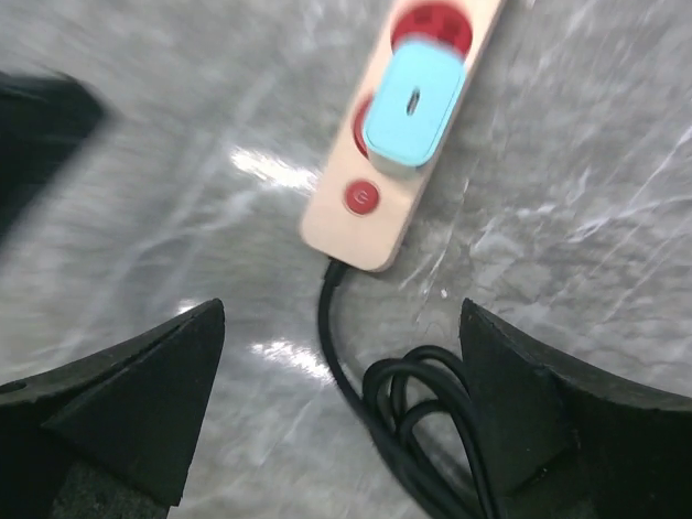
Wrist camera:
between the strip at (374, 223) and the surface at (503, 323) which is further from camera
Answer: strip at (374, 223)
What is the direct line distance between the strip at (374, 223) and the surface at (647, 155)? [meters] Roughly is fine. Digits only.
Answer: 0.14
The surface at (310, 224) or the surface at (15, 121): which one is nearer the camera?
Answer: surface at (15, 121)
